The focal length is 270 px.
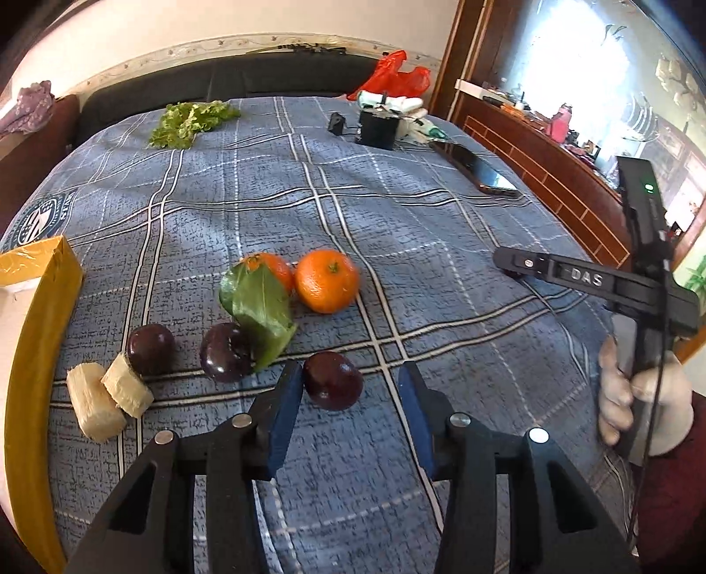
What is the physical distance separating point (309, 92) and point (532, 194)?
122.5 cm

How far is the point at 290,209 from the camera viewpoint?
0.692ft

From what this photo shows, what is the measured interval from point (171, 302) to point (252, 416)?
0.369ft

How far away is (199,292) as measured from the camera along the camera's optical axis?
0.154 meters

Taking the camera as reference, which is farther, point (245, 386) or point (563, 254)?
point (563, 254)

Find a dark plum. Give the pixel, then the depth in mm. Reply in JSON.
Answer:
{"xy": [333, 381], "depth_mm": 112}

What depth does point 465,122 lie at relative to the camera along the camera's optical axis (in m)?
1.051

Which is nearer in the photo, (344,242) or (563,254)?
(344,242)

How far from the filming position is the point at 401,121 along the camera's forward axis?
341mm

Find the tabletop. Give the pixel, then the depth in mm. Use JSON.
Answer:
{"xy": [397, 212], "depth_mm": 230}

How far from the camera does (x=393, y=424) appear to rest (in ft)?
0.414

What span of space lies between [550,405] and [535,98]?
4.541 ft

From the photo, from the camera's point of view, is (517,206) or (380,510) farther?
(517,206)

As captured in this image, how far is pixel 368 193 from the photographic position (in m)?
0.243

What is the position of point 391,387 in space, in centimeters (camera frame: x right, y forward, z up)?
(2.1, 13.9, -4.8)

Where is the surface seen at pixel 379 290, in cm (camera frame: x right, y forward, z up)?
(1.8, 17.6, 0.5)

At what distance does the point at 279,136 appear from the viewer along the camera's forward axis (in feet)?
0.990

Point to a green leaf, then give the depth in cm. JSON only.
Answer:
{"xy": [260, 311], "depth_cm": 12.9}

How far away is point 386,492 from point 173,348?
0.424ft

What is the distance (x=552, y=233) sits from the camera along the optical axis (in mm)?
268
